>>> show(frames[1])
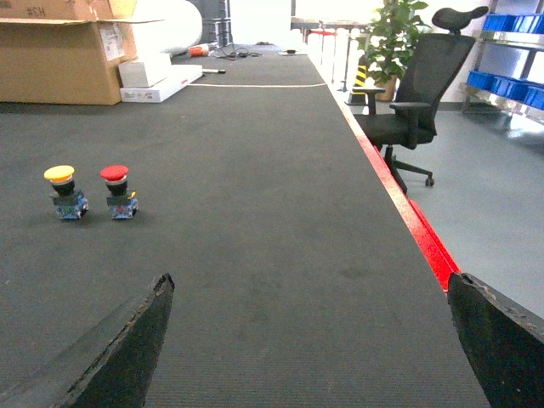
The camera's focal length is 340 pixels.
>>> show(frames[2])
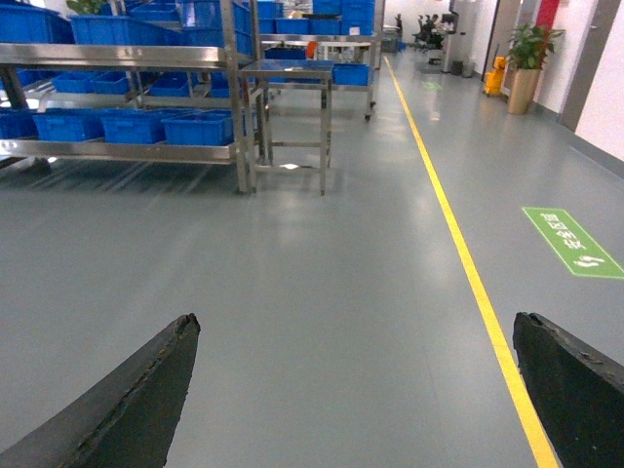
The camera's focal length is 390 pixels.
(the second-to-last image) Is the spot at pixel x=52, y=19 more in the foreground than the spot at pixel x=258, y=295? no
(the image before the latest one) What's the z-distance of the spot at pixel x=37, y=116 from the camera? 101.0 cm
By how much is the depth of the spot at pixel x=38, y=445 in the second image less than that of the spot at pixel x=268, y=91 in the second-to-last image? 126.2 cm
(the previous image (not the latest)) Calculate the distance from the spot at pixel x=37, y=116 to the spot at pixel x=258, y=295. 100.2 cm
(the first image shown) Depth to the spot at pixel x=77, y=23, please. 94.9 cm
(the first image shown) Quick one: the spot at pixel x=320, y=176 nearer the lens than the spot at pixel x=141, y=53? yes
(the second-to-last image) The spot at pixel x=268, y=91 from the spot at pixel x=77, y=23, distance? 64.4 cm
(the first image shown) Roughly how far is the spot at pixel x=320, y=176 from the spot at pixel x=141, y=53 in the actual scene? 101.6 cm
